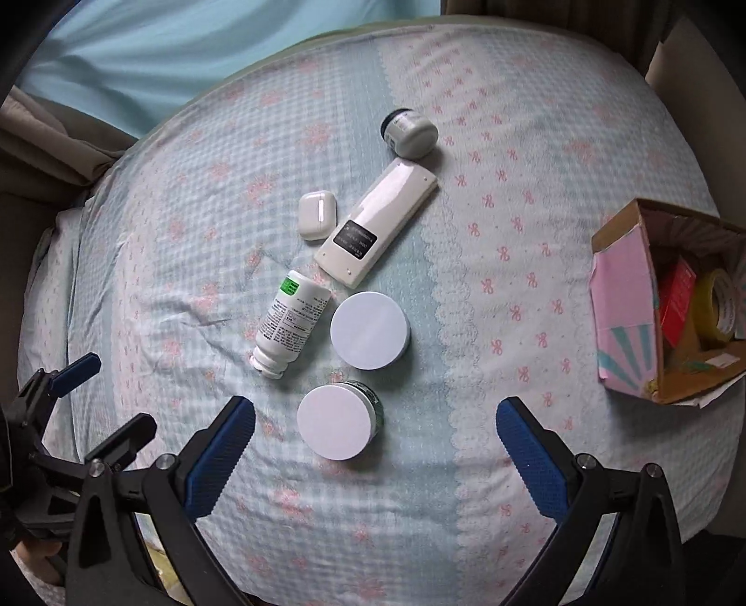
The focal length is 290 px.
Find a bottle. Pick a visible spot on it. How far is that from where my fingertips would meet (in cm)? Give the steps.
Where the fingertips would meet: at (375, 397), depth ~ 12.9 cm
Bottle: at (290, 322), depth ~ 26.7 cm
Forward = object depth - fingertip depth = 26.7 - 12.9 = 13.8 cm
Right of the fingertips ~ -8.0 cm
Down from the fingertips ~ -3.2 cm
Straight-line distance = sqrt(forward**2 + right**2 + down**2) = sqrt(13.8**2 + (-8.0)**2 + (-3.2)**2) = 16.3 cm
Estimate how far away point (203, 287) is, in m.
0.334
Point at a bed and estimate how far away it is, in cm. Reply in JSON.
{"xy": [536, 163], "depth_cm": 25.9}
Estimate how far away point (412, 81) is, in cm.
30.0
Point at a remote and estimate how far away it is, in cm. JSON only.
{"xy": [378, 223], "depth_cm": 27.8}
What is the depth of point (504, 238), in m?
0.264
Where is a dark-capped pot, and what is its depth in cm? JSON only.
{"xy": [409, 132], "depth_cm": 25.0}
